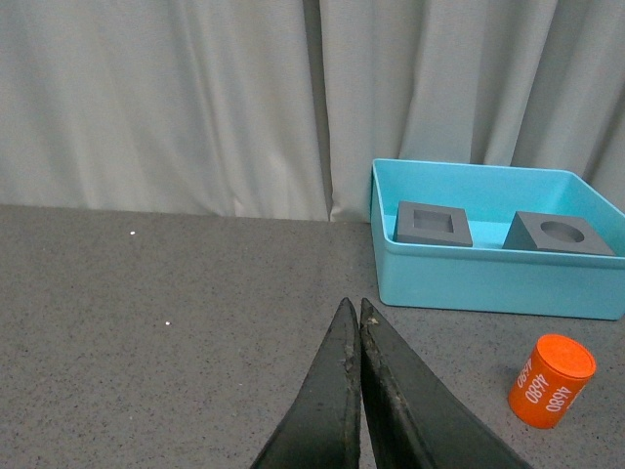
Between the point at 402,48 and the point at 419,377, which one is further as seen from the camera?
the point at 402,48

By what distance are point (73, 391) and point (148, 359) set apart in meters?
0.073

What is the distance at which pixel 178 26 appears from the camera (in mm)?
520

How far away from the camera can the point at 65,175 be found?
2.108ft

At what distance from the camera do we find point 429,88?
53.6 centimetres

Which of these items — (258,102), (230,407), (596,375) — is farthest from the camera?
(258,102)

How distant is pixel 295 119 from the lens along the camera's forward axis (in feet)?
1.860

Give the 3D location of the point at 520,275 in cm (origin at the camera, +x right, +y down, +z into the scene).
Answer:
(23.8, 3.9, 44.3)

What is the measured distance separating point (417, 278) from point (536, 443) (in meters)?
0.193

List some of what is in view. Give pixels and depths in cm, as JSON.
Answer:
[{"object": "orange cylinder", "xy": [552, 379], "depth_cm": 32.8}, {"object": "blue box", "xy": [488, 283], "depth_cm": 45.6}]

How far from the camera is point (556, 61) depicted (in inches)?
21.46

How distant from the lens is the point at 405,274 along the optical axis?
456mm

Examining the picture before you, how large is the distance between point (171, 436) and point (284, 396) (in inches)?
4.24

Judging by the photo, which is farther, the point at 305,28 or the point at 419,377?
the point at 305,28

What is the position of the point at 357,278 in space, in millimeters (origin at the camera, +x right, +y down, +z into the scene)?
(64, 53, 538)

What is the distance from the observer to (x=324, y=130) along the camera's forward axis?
59.1cm

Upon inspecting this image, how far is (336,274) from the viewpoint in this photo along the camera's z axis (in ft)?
1.790

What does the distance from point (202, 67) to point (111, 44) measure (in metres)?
0.124
